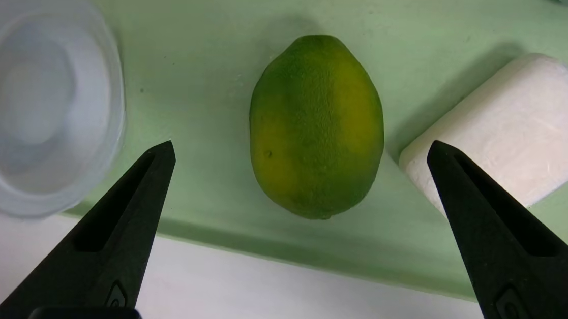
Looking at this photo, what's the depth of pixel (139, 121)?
19.8 cm
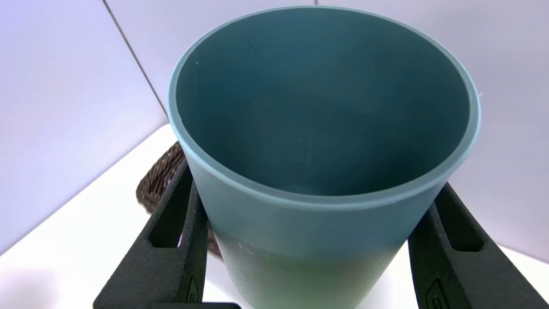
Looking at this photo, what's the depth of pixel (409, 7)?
25.7 cm
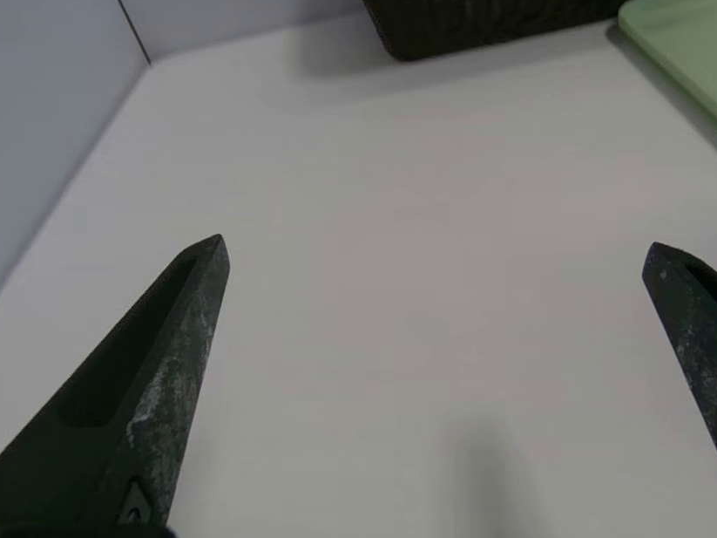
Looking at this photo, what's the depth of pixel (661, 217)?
25.7 cm
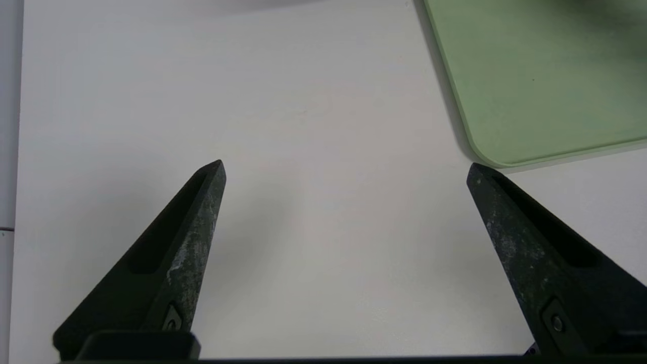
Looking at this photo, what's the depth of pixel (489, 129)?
31.1 cm
